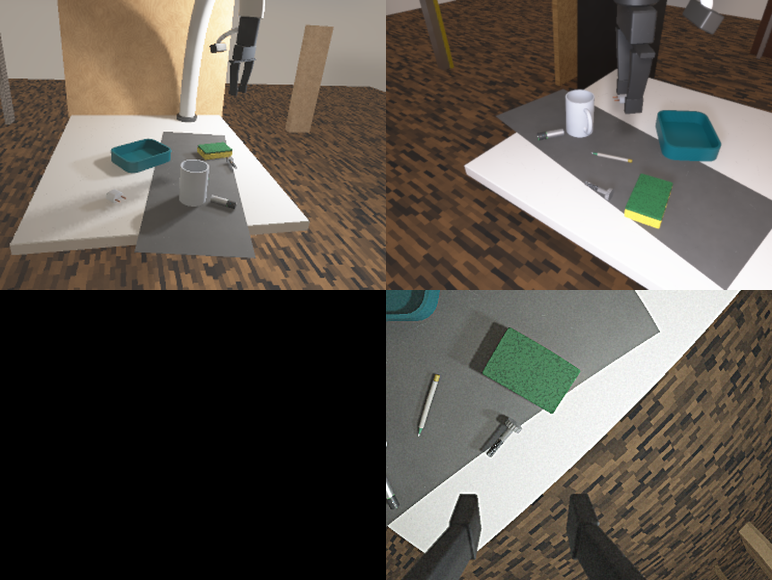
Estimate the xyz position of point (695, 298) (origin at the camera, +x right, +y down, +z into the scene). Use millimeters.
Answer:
(189, -210, 327)

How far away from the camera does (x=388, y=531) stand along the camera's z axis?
43.24 inches

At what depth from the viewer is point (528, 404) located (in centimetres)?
33.0

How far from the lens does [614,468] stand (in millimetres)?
1225

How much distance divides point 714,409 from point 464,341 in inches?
50.98

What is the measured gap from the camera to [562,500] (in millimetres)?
1228

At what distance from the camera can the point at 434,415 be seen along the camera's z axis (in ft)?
1.006

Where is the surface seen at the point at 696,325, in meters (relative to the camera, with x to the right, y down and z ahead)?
(0.188, -0.169, 0.340)

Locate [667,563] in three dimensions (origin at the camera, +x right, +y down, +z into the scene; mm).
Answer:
(666, 869, 1552)

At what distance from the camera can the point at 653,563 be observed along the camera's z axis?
1.519m

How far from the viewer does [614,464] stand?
1.218 m

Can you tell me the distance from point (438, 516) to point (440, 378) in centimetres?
22.6

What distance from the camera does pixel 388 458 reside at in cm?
30.8

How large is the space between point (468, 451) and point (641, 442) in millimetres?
992

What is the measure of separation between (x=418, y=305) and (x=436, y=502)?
30.3cm

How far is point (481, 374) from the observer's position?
305 mm
